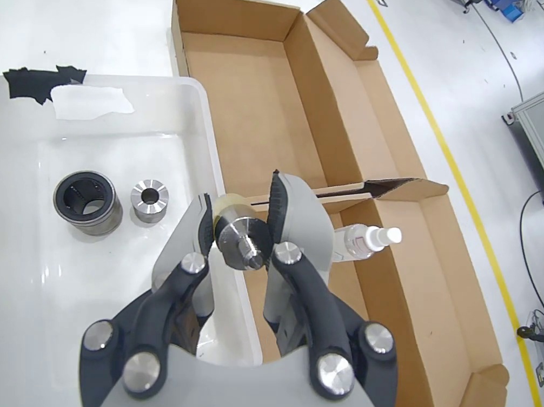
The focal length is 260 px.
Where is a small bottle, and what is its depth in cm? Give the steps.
Position in the image: (364, 239)
Edges: (365, 225), (368, 258)
Apparent size = sqrt((368 - 365)^2 + (258 - 225)^2) = 33 px
True size: about 3.7 cm
Distance from the camera = focal length * true size / apparent size = 260 * 3.7 / 33 = 29.2 cm
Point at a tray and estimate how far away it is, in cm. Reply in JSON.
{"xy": [48, 272], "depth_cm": 26.6}
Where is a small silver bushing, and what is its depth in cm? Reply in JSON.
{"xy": [148, 200], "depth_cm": 28.6}
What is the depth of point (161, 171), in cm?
33.8
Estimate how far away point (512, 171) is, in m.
1.963
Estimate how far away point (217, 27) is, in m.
0.422
